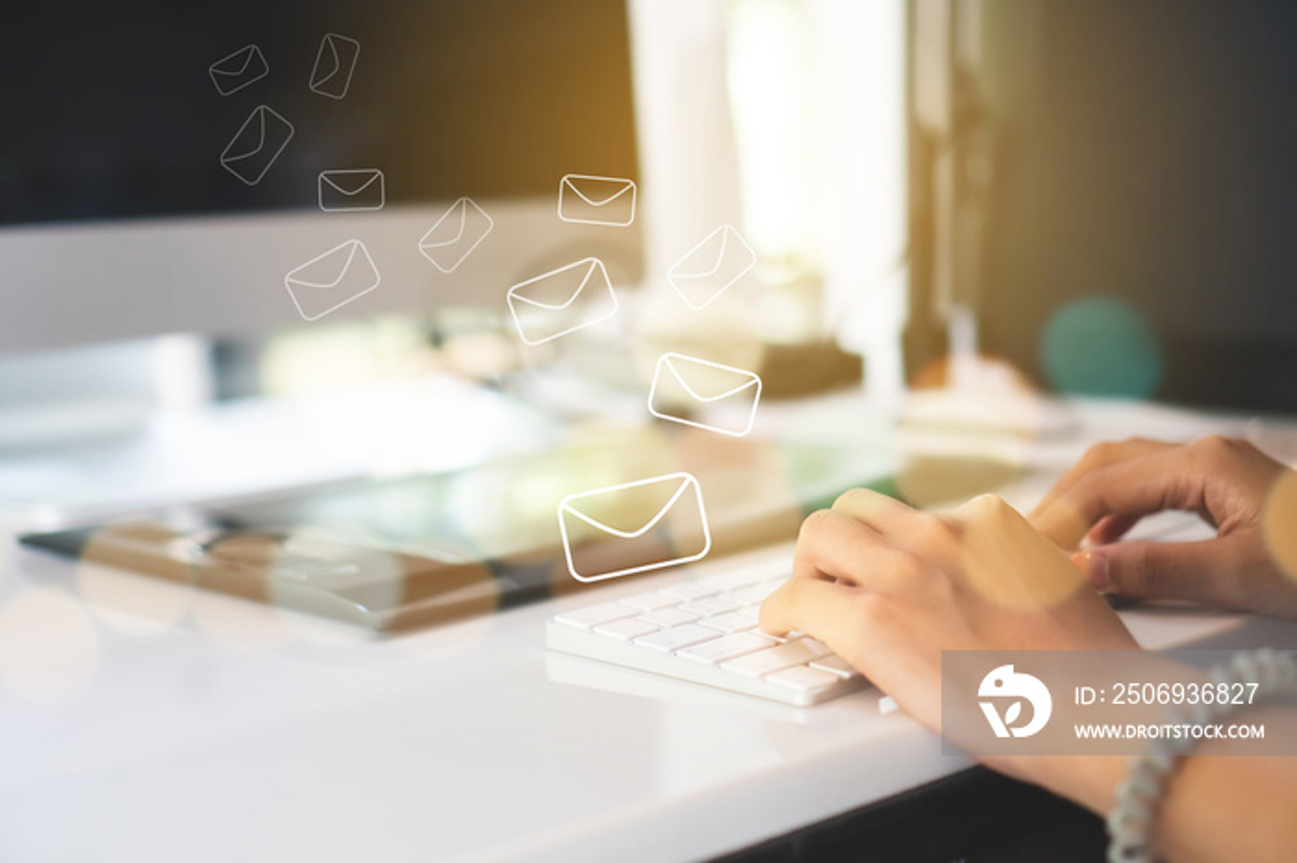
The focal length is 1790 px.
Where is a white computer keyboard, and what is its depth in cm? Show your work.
Position in the image: (708, 639)
Edge pixels: (553, 617), (864, 680)
Size in the image = sqrt((864 - 553)**2 + (680 - 617)**2) = 317 px
True size ~ 11.5 cm
Distance = focal length * true size / size in the image = 1790 * 11.5 / 317 = 64.9 cm
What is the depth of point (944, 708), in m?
0.59
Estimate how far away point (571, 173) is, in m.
0.82
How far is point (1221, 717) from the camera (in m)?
0.59
